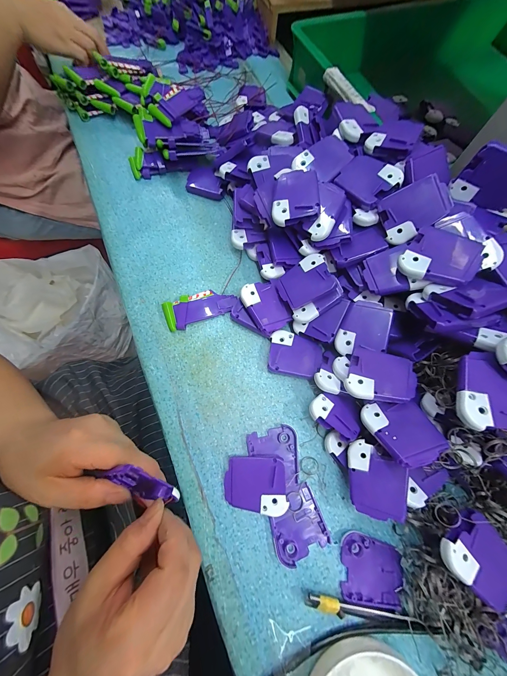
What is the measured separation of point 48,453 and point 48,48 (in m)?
0.602

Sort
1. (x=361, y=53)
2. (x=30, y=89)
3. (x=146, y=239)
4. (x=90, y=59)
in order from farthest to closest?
(x=30, y=89) → (x=361, y=53) → (x=90, y=59) → (x=146, y=239)

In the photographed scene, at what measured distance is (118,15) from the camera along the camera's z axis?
1.621 feet

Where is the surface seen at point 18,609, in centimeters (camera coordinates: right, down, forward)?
(-16.0, 18.5, 17.5)

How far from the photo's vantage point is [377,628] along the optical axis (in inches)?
8.93

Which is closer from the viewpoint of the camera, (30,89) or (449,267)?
(449,267)

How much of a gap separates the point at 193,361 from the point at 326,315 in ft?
0.550

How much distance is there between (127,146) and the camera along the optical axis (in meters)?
0.399

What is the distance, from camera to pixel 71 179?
1.911 ft

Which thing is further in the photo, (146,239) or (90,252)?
(90,252)

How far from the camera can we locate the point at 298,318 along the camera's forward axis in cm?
29.9

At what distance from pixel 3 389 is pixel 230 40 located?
0.674 m

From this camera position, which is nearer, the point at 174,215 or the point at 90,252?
the point at 174,215

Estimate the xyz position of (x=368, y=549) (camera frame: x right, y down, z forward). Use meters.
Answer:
(0.111, 0.204, 0.249)

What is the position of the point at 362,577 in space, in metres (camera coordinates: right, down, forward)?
(0.103, 0.226, 0.243)

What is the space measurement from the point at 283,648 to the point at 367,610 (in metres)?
0.080

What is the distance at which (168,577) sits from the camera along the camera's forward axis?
15.2 cm

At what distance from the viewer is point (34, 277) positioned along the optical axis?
0.739m

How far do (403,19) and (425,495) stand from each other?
736mm

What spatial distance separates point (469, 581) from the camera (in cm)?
20.0

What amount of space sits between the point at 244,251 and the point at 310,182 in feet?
0.372

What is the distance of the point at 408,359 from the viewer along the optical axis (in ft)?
0.856

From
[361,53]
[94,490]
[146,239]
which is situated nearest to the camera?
[94,490]
